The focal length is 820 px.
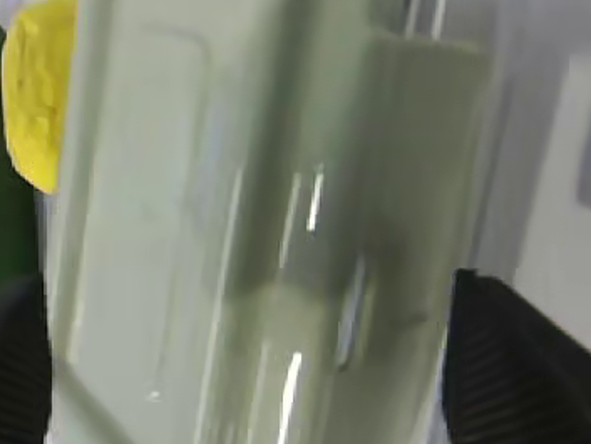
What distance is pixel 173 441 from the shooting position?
0.494 ft

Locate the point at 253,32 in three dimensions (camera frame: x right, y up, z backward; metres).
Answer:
(-0.007, 0.030, -0.127)

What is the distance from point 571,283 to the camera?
15.4 cm

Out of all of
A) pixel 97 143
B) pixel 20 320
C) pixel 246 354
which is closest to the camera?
pixel 20 320

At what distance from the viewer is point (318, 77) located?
0.399ft

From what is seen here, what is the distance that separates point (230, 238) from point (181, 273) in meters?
0.018

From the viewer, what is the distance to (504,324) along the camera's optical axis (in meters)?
0.103

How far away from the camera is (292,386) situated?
0.431ft

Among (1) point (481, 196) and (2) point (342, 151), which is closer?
(2) point (342, 151)

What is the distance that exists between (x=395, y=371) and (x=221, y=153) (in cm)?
4.6

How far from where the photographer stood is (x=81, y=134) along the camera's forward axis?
0.587 ft

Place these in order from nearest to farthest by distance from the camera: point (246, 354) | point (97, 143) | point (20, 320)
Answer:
point (20, 320) < point (246, 354) < point (97, 143)

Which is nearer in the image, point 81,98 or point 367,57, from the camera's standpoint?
point 367,57

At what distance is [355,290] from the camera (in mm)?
128

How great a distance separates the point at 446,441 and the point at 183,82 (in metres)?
0.094

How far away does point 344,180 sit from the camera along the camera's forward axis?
0.123m

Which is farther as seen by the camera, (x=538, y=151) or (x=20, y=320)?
(x=538, y=151)

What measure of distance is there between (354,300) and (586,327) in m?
0.049

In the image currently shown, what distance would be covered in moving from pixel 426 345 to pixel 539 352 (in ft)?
0.162

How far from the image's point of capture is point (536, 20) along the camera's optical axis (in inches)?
6.15

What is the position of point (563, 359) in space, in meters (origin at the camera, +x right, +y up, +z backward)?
(0.030, -0.015, -0.095)

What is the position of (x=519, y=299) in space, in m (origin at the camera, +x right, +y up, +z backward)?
(0.029, -0.010, -0.110)
